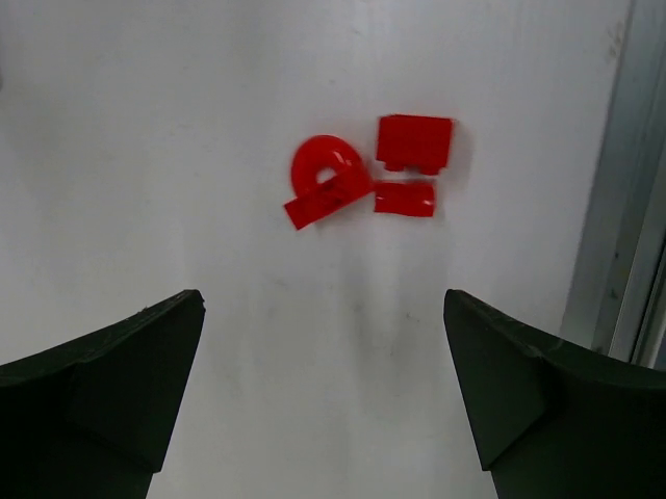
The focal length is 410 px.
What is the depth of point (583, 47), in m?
0.166
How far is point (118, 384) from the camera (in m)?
0.096
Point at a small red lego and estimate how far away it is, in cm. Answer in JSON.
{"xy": [410, 140], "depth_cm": 17.2}
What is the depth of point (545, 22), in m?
0.167
